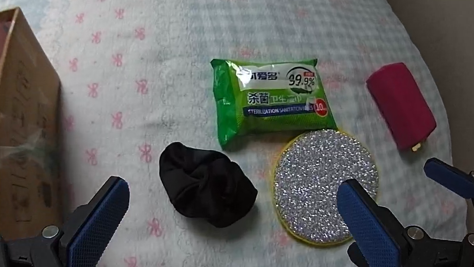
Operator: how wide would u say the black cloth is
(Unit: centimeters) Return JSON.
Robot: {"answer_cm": 7.3}
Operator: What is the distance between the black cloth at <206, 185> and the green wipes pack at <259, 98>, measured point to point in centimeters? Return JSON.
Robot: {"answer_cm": 8.5}
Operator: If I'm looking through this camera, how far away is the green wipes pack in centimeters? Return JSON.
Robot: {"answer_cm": 20.5}
